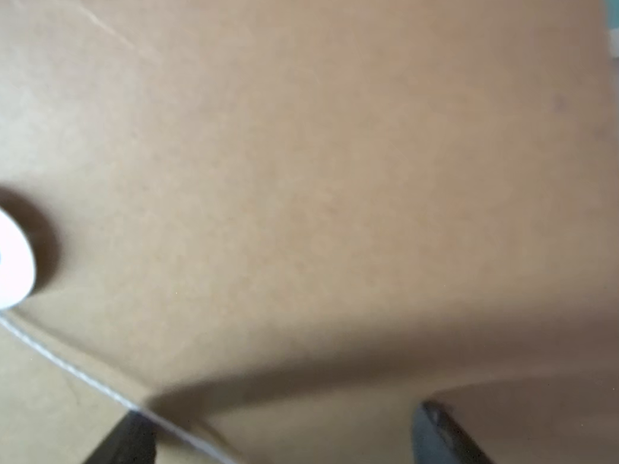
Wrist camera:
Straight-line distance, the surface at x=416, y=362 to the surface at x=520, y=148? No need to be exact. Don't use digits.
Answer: four centimetres
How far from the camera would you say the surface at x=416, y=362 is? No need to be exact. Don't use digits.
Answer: nine centimetres
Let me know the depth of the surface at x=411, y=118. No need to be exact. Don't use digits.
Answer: seven centimetres
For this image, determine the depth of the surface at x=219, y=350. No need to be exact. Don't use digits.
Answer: eight centimetres
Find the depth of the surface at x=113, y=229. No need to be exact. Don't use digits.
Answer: seven centimetres
